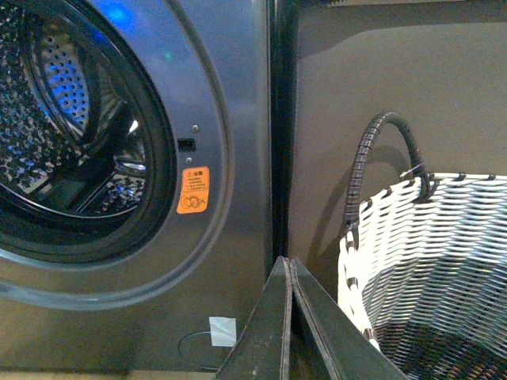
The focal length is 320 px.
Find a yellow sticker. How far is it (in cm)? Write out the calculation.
Location: (194, 191)
Endpoints: (181, 188), (209, 192)
Size in the image = √((209 − 181)² + (192 − 188)²) = 28 px
Real size ≈ 3.2 cm
Depth = focal length × real size ÷ size in the image = 320 × 3.2 ÷ 28 = 36.6 cm
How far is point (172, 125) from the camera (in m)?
0.32
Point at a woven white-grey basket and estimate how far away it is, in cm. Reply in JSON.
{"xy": [443, 262], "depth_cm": 39.3}
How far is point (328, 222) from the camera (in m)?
0.40
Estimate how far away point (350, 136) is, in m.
0.33
